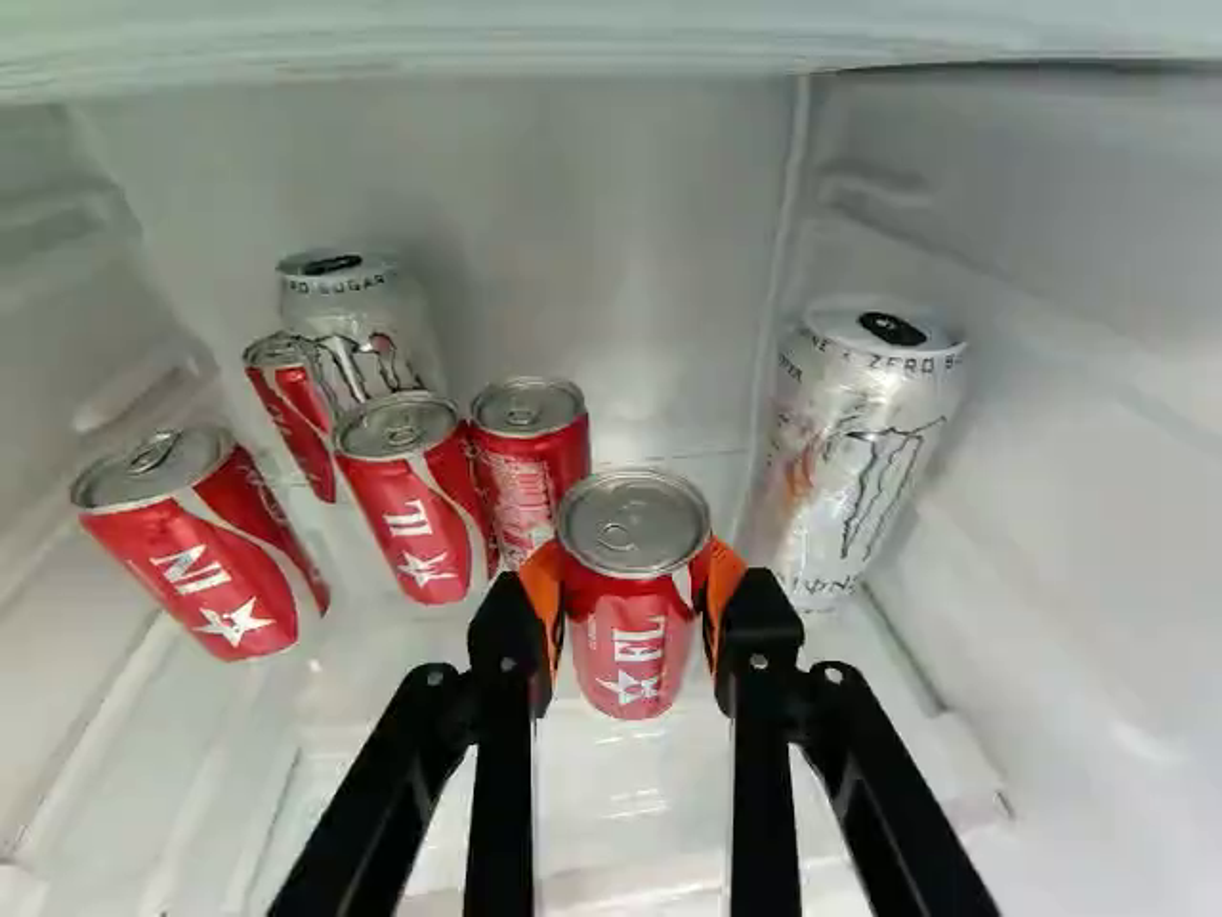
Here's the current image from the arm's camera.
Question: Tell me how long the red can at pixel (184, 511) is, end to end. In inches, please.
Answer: ~3.9 inches

